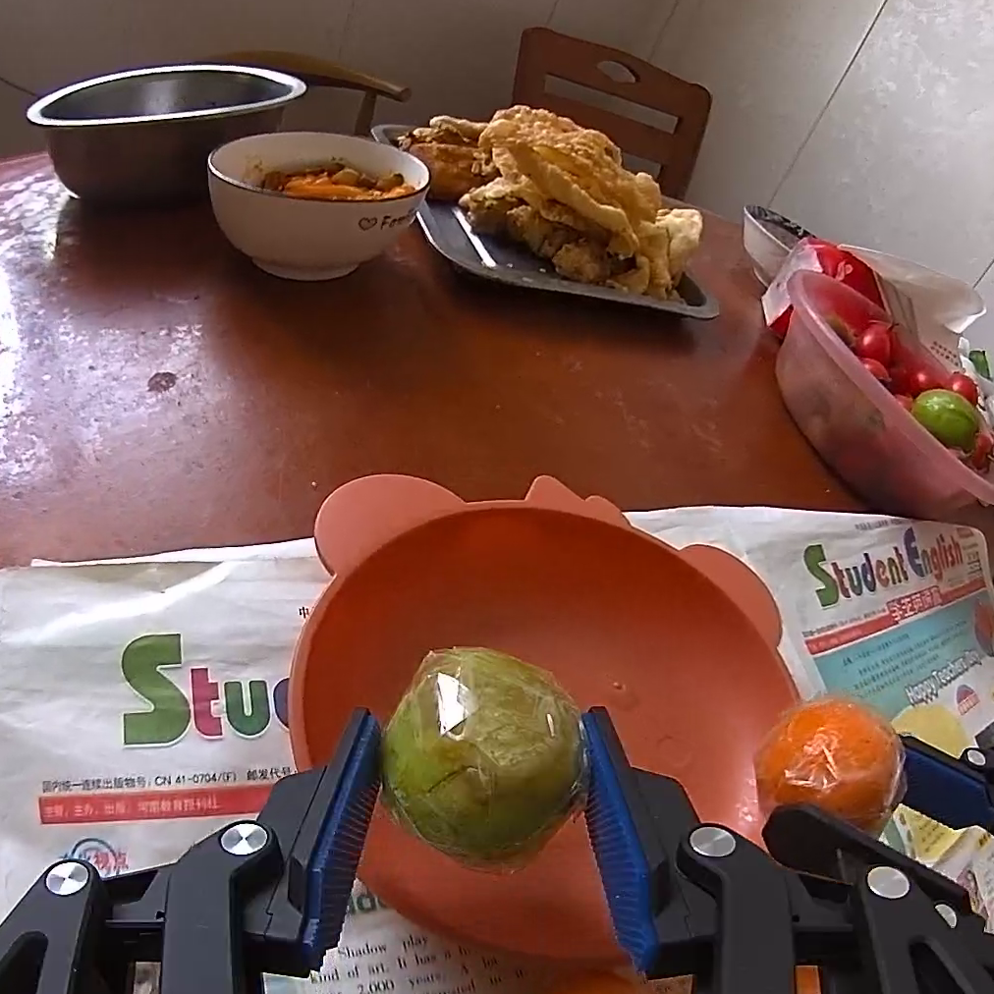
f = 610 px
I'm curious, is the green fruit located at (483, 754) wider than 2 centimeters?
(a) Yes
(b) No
(a)
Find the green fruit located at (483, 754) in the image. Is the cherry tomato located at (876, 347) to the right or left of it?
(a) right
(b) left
(a)
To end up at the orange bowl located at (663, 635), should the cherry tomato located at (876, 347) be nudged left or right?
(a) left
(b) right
(a)
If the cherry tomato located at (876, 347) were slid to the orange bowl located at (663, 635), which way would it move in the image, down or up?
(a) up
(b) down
(b)
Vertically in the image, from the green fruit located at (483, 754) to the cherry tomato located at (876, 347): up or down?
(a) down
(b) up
(b)
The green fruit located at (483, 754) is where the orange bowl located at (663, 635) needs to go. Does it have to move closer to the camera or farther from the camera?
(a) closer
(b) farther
(a)
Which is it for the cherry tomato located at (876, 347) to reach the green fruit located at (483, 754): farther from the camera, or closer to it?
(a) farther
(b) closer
(b)
